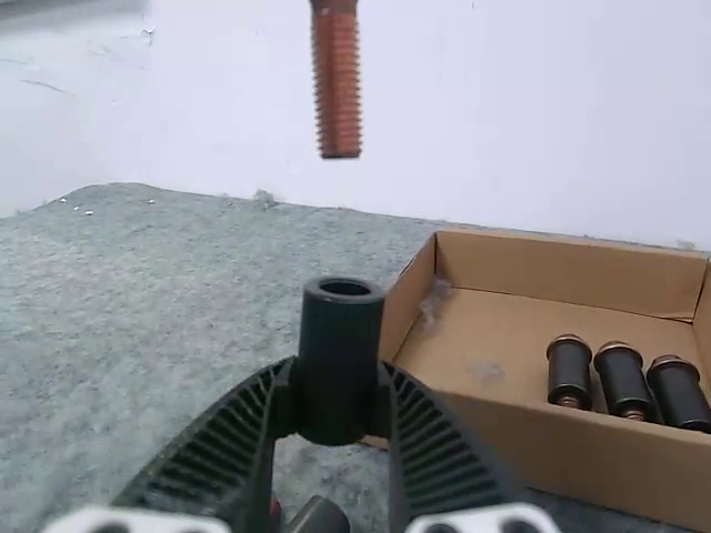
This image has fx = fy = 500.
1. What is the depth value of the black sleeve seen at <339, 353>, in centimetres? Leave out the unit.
11
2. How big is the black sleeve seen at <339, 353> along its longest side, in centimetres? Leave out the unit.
4
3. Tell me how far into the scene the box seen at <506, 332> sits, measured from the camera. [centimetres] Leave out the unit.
30
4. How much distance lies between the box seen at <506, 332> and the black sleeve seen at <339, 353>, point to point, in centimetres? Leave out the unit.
21
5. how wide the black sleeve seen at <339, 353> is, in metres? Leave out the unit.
0.02
